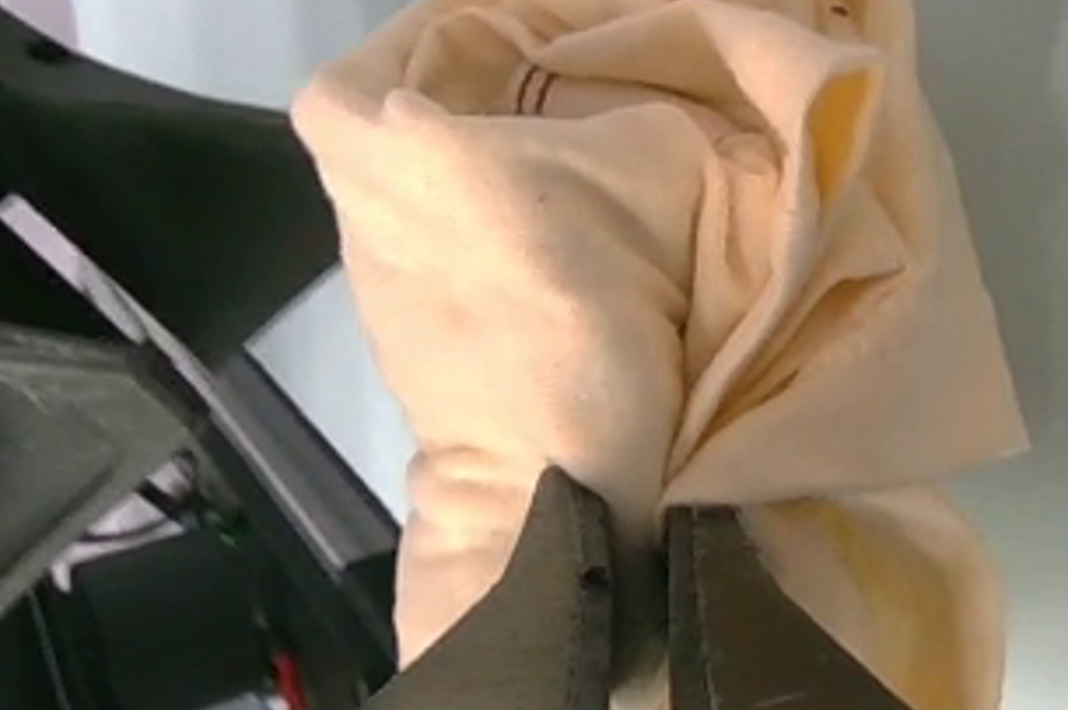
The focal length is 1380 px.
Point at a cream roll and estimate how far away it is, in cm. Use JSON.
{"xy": [653, 253], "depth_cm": 13.4}
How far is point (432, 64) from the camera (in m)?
0.155
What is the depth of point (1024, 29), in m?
0.148
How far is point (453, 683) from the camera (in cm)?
8.9
